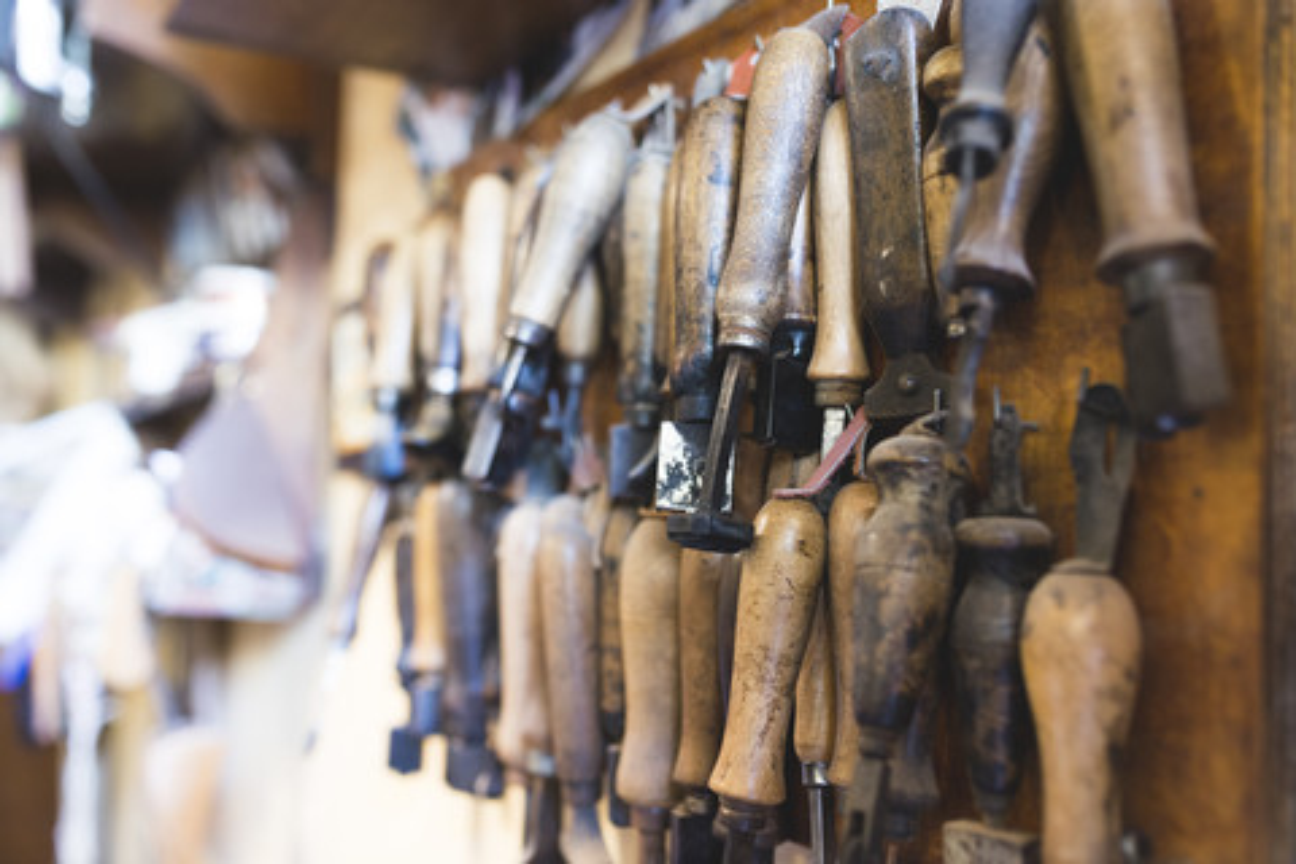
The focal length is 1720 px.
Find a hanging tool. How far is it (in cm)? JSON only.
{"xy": [700, 298], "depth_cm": 60.4}
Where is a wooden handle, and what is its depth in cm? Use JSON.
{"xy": [773, 184], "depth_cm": 59.1}
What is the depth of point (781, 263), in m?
0.59
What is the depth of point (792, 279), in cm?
59.9
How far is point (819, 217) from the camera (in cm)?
60.0
